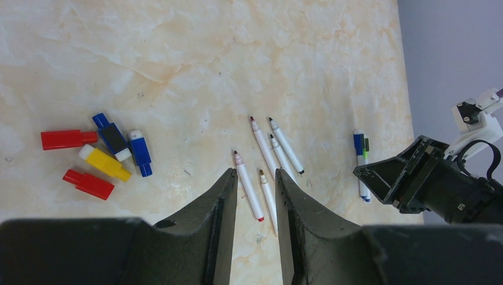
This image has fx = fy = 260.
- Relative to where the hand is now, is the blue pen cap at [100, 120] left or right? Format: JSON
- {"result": "left"}
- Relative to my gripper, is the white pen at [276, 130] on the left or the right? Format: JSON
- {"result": "right"}
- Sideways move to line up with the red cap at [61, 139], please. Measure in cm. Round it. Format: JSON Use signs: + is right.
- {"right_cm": -14}
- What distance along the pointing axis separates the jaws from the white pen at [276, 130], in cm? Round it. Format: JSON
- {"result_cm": 13}
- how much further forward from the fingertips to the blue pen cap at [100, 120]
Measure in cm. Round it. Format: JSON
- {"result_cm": 6}
